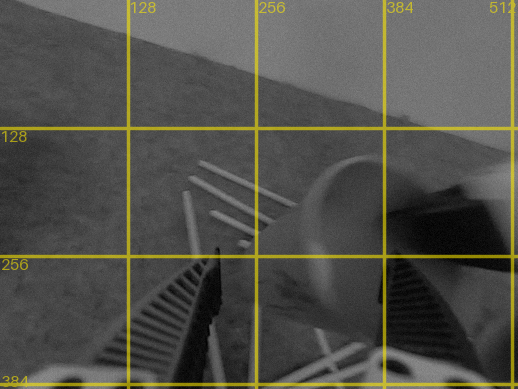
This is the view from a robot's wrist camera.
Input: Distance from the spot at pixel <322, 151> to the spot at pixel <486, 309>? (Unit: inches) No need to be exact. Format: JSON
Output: {"value_in": 9}
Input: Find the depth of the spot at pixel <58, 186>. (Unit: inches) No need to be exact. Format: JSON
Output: {"value_in": 10}
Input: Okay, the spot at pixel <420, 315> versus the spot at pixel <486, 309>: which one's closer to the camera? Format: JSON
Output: {"value": "spot at pixel <420, 315>"}
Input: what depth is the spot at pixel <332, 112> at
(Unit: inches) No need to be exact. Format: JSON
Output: {"value_in": 16}
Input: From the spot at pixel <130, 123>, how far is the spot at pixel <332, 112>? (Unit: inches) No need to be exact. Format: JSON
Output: {"value_in": 9}
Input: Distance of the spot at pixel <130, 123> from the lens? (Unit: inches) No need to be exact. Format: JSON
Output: {"value_in": 12}
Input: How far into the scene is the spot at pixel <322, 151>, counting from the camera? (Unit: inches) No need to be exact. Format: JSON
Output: {"value_in": 15}
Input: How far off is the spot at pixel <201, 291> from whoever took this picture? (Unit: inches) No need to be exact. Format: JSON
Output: {"value_in": 4}
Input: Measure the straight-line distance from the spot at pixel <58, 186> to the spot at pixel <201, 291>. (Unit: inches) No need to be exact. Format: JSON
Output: {"value_in": 8}
